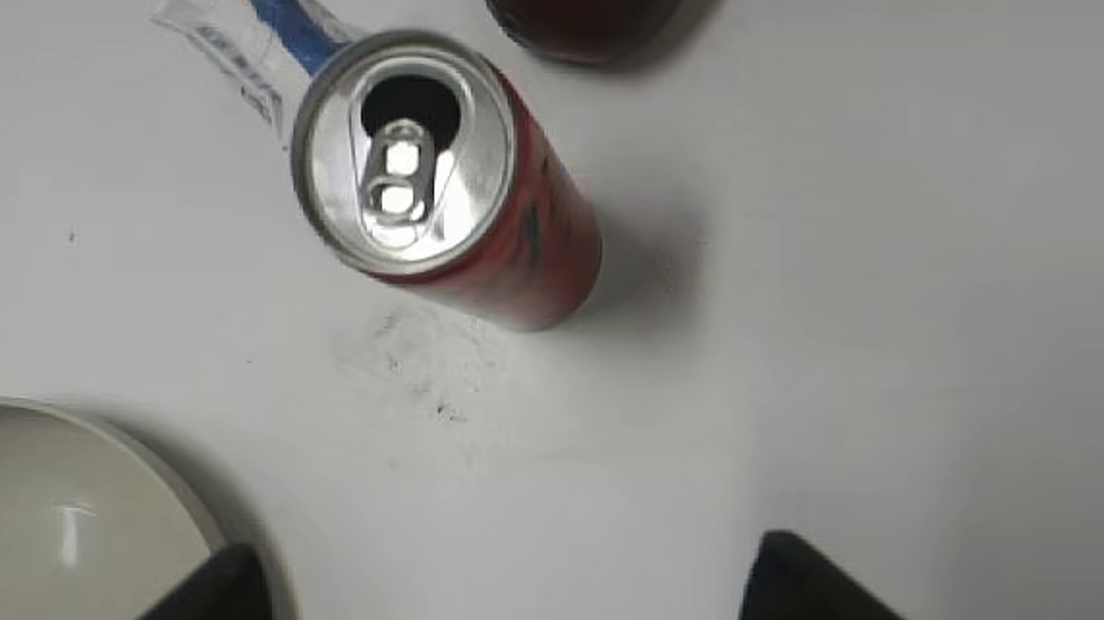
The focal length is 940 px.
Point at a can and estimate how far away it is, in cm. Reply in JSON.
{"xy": [433, 184], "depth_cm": 21.0}
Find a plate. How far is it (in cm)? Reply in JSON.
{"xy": [43, 530], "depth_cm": 38.8}
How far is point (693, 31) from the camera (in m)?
0.33
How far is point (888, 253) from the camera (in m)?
0.32
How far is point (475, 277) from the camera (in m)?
0.22
